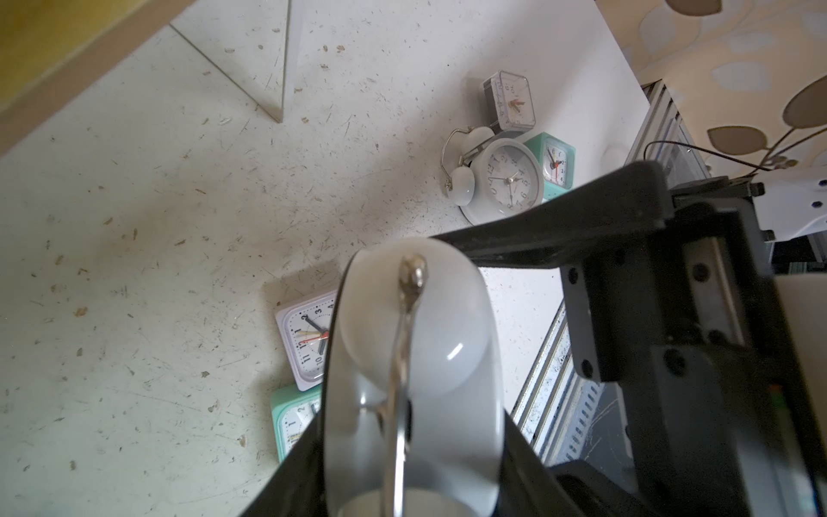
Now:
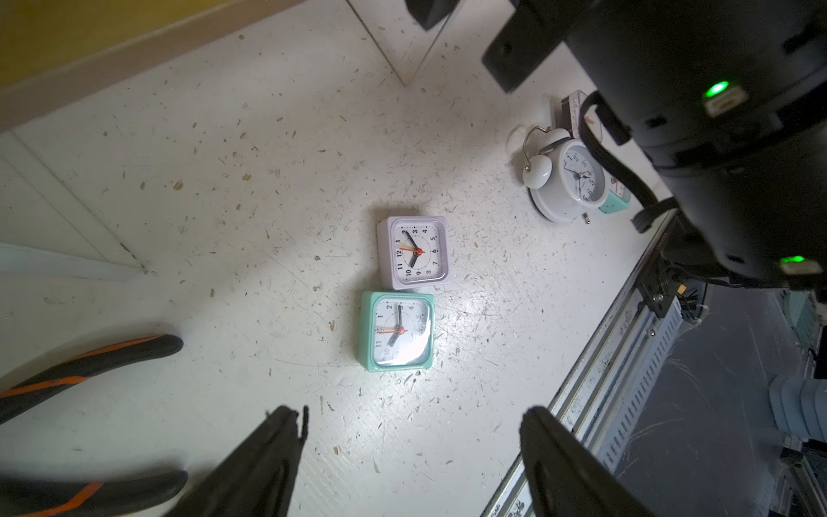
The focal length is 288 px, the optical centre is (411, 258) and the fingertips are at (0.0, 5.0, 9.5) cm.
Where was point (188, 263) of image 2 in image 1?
[28, 444]
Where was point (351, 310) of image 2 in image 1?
[263, 415]
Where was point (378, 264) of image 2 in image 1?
[285, 354]
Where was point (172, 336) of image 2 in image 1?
out of view
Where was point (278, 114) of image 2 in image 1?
[104, 215]
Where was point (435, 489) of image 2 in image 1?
out of view
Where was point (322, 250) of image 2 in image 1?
[209, 362]
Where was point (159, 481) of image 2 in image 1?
out of view
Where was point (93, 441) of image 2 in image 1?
out of view
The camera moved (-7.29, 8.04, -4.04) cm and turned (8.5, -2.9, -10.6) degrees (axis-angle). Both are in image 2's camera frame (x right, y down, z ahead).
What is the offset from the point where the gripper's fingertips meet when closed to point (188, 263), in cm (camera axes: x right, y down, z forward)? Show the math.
Match in image 1: (28, 444)
Lens distortion: small
Without the rotation = (28, 444) rotated by (-8.5, 2.9, 10.6) degrees = (3, 417)
Shift in x = 3 - 188 = -185 px
Pixels from centre = 3 - 411 = -408 px
Depth = (focal length * move right - pixels from centre * move ahead) / shift = (288 * (-7.29) - (-408) * (-4.04)) / (-185) = (-2099.52 - 1648.32) / (-185) = -3747.84 / (-185) = 20.3 cm
Right of the camera = (x - centre x) * depth / focal length = (188 - 411) * 20.3 / 288 = -15.7 cm
Down from the camera = (y - centre y) * depth / focal length = (263 - 258) * 20.3 / 288 = 0.4 cm
From the fingertips = (right, down, depth) - fingertips = (-15.7, 0.4, 20.3) - (0.0, 5.0, 9.5) = (-15.7, -4.6, 10.8) cm
Would closing now pinch that exact spot? no
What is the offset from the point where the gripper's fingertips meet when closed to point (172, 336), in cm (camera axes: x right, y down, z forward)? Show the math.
Match in image 1: out of view, so can't triangulate
Estimated depth: about 18.9 cm
Right of the camera: about -15.7 cm
Down from the camera: about 4.8 cm
From the fingertips = (right, down, depth) - fingertips = (-15.7, 4.8, 18.9) - (0.0, 5.0, 9.5) = (-15.7, -0.2, 9.4) cm
Would closing now pinch that exact spot? no
